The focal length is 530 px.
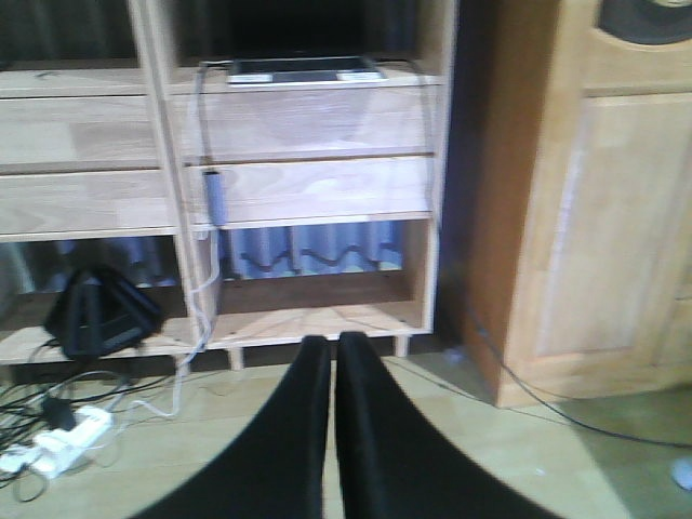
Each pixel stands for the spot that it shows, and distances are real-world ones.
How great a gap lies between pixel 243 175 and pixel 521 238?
59.9cm

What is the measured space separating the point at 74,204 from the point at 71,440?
528 millimetres

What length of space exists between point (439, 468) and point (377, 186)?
1.099m

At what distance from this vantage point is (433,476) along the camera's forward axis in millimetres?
66

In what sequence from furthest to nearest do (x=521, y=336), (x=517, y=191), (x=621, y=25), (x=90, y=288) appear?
(x=90, y=288) → (x=521, y=336) → (x=517, y=191) → (x=621, y=25)

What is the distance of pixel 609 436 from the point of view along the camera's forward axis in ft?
4.090

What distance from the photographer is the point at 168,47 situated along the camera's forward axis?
3.563 feet

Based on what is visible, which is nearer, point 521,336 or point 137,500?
point 137,500

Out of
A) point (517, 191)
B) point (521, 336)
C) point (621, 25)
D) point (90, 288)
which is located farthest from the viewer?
point (90, 288)

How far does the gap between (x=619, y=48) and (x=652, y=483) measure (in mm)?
899

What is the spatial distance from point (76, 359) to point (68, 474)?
0.266 metres

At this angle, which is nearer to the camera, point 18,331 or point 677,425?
point 677,425

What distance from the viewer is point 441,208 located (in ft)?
4.112

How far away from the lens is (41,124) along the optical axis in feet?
3.474

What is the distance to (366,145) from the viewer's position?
110.1 centimetres

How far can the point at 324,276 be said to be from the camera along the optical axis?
161.9 cm

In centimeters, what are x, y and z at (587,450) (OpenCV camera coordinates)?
(57.4, 48.1, 121.3)

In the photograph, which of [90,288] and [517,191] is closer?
[517,191]

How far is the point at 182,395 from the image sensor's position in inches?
53.52

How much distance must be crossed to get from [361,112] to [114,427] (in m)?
0.931

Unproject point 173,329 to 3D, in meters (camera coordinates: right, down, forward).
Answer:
(-0.419, 0.242, 1.406)

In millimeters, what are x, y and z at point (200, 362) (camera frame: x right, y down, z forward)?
(-362, 344, 1463)

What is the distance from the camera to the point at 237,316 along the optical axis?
1.464 metres
